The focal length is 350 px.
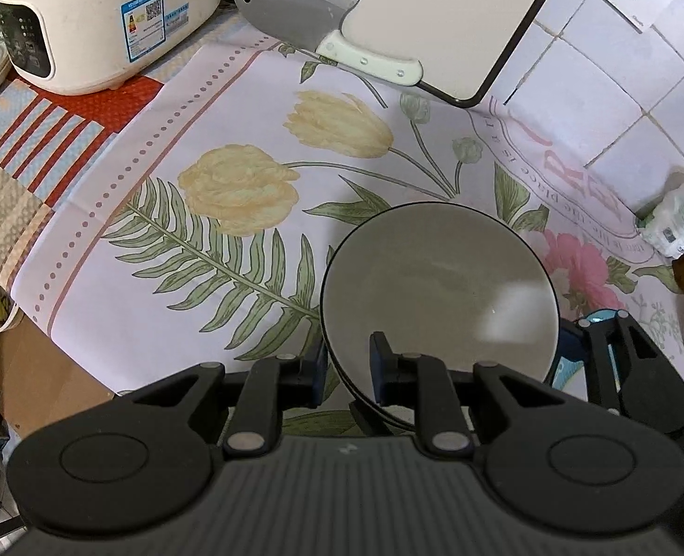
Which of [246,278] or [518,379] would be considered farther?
[246,278]

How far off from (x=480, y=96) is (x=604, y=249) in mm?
233

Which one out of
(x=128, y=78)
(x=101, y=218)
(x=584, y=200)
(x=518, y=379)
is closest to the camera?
(x=518, y=379)

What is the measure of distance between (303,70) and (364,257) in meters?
0.24

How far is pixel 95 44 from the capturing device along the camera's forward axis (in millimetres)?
185

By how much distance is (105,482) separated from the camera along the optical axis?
0.145 ft

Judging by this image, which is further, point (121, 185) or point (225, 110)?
point (225, 110)

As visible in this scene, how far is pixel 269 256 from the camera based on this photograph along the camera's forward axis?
24.0 cm

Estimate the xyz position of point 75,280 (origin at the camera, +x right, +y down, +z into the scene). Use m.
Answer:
(-0.193, 0.004, 0.200)

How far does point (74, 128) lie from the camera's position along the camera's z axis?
234mm

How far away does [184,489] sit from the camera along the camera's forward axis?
4.7 cm

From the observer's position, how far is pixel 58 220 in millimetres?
208

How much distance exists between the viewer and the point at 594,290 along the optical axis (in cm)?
30.4

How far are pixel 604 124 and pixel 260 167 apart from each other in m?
0.41

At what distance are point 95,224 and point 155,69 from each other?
17.9cm

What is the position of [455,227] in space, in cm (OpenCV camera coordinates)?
(5.9, -2.6, 17.2)

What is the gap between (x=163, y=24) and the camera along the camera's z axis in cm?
22.9

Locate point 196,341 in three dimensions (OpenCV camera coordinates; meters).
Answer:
(-0.094, 0.042, 0.211)

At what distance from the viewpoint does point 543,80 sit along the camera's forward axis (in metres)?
0.31

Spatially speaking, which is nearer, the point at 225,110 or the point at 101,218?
the point at 101,218

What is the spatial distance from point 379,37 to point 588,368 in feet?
1.15

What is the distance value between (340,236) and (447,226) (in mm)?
101

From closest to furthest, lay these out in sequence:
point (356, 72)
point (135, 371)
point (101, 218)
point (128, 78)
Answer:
point (135, 371) → point (101, 218) → point (128, 78) → point (356, 72)
